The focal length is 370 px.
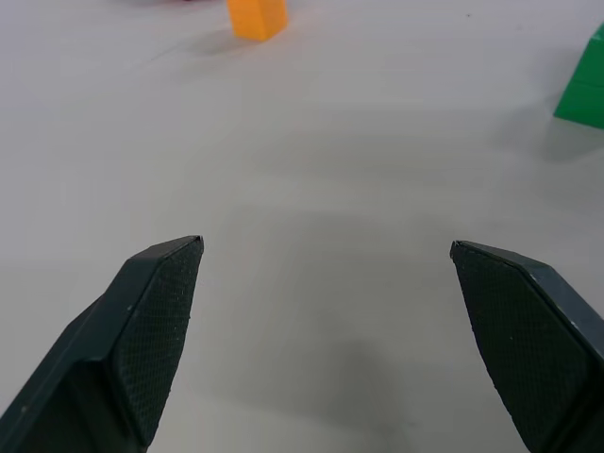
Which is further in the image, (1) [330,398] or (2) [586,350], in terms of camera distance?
(1) [330,398]

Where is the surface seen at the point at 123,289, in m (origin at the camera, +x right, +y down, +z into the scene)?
(-0.032, 0.011, 0.067)

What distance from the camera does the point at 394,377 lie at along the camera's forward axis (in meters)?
0.092

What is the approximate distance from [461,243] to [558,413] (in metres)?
0.044

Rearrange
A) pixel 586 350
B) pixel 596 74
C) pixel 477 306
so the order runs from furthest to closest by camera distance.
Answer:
1. pixel 596 74
2. pixel 477 306
3. pixel 586 350

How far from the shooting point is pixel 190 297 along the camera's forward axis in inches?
3.61

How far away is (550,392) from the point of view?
0.063 m

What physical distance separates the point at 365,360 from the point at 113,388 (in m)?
0.061

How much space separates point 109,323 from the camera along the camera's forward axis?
2.38 inches

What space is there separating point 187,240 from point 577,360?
0.274ft

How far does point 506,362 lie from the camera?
74 millimetres

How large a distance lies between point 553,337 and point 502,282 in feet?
0.057

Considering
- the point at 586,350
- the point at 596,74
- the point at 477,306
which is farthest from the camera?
the point at 596,74

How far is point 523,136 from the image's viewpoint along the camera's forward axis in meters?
0.169

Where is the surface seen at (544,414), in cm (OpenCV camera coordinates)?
(4.2, 3.3, 6.4)

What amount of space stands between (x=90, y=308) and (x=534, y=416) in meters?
0.082

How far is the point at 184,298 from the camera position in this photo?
87 mm

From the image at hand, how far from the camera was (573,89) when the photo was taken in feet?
0.572

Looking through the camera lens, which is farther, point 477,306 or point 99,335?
point 477,306

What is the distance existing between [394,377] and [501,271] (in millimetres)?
36

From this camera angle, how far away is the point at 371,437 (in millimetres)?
86

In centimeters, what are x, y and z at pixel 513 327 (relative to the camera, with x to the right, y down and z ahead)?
(4.2, 2.0, 7.3)
